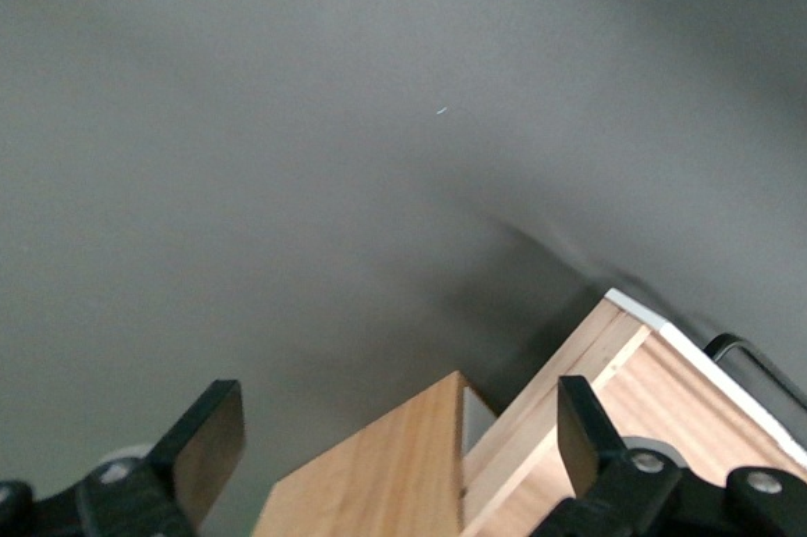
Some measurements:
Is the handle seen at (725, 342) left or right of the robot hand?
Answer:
right
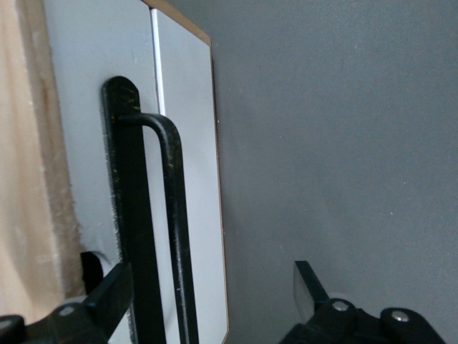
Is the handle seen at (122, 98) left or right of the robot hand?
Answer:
left
